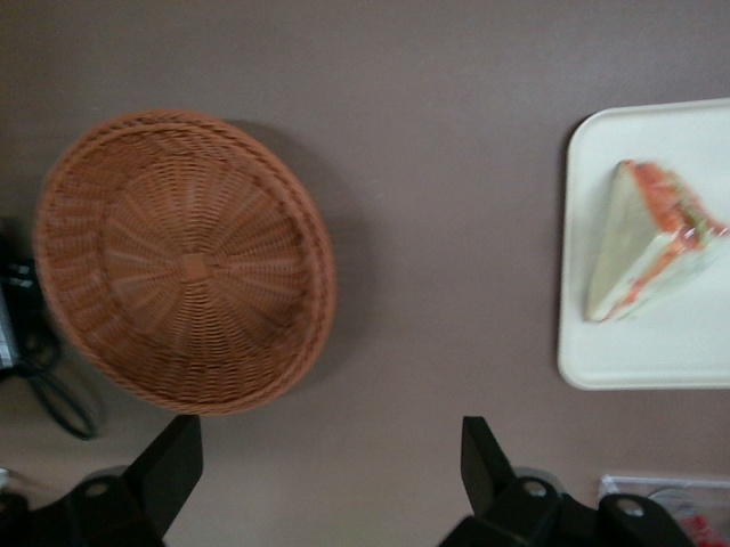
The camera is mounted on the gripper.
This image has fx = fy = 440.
<question>If the reddish-brown wicker basket at (184, 261) marks the destination, how far should the cream tray at (639, 358) travel left/right, up/down and forward/back as the camera sees it?</question>
<answer>45.8 cm left / 9.7 cm up / 1.3 cm forward.</answer>
<question>Which way along the image's horizontal axis does the sandwich at (650, 245) need to go to meet the reddish-brown wicker basket at (184, 261)? Reply with left or right.</question>
<answer>Left.</answer>
<question>Does the reddish-brown wicker basket at (184, 261) come in narrower than 41 cm?</question>
<answer>Yes.</answer>
<question>Against the sandwich at (650, 245), is the cream tray at (639, 358) down or up in the picture?</question>
<answer>Down.</answer>
